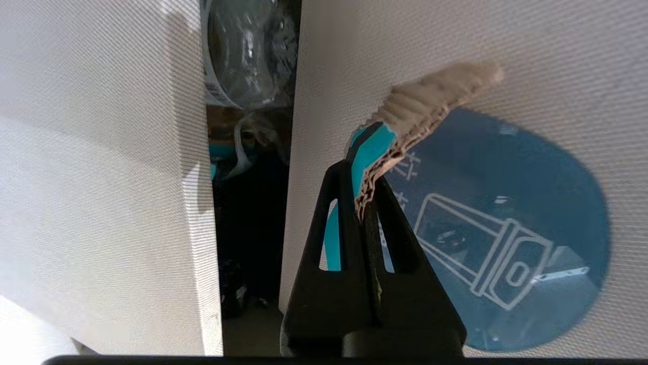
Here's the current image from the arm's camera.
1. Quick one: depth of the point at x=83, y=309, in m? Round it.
about 0.23 metres
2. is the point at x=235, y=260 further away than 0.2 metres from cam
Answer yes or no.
yes
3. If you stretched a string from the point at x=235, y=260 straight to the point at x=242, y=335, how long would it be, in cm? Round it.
about 7 centimetres
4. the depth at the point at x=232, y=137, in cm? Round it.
about 38 centimetres
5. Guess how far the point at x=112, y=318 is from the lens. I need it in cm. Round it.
about 22 centimetres
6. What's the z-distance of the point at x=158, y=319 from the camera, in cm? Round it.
about 20 centimetres
